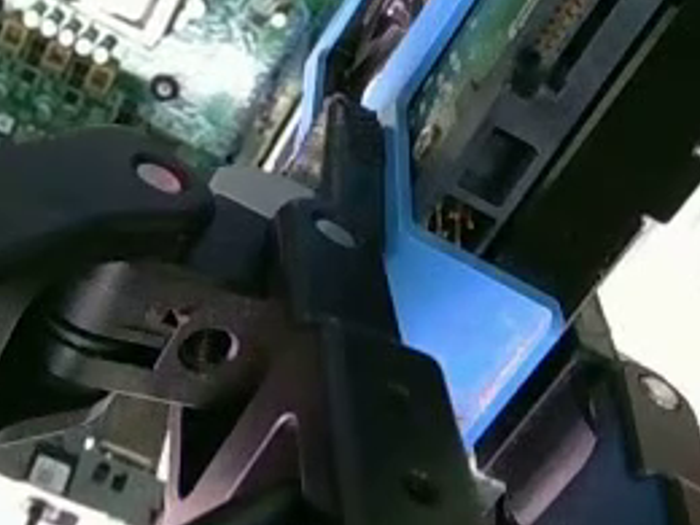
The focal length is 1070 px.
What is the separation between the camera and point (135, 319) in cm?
10.7

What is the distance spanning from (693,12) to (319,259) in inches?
2.09

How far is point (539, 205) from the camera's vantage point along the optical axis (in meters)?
0.136

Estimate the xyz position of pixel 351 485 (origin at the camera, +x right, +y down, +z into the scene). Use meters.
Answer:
(0.000, 0.017, 0.078)

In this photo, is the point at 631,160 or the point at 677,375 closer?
the point at 631,160

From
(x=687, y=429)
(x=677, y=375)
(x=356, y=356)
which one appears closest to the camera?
(x=356, y=356)

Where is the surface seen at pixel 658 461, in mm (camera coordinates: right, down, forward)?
(33, 21, 112)

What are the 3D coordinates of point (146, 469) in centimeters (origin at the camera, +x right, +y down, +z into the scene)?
(-7.3, 7.5, 38.4)

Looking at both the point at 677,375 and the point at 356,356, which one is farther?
the point at 677,375

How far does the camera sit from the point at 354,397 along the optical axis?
0.088 m

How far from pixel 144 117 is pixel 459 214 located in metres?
0.319

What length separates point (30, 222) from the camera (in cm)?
9.4

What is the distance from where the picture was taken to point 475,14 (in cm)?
15.3

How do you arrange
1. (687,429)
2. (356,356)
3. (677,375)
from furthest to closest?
(677,375) > (687,429) > (356,356)

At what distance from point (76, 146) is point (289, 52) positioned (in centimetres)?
32.3

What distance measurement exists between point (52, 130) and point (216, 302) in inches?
13.97

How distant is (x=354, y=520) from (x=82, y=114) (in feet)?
1.266

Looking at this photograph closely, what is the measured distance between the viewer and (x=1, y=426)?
0.103 meters

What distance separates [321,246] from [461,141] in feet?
0.102

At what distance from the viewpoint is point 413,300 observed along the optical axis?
13.2cm

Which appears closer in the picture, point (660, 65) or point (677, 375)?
point (660, 65)

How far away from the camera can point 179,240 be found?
107 mm

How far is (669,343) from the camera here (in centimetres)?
50.8
